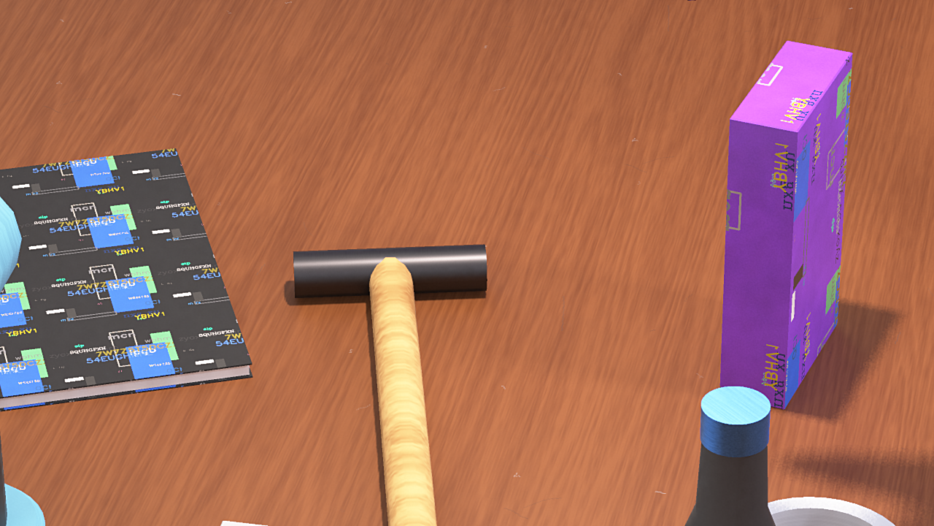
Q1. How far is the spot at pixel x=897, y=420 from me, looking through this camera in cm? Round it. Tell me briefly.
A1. It's roughly 199 centimetres from the lens.

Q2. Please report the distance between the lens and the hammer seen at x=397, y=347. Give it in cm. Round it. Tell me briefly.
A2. Roughly 200 centimetres from the viewpoint.

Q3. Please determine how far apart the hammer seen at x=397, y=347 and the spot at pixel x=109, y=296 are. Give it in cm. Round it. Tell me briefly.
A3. Around 18 centimetres.

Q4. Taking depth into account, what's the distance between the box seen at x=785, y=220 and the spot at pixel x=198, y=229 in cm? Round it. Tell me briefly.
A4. About 39 centimetres.

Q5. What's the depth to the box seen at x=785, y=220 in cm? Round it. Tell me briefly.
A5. Approximately 193 centimetres.

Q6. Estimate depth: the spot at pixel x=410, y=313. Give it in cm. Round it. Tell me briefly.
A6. 204 centimetres from the camera.

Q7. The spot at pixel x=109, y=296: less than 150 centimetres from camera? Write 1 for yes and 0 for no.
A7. 0

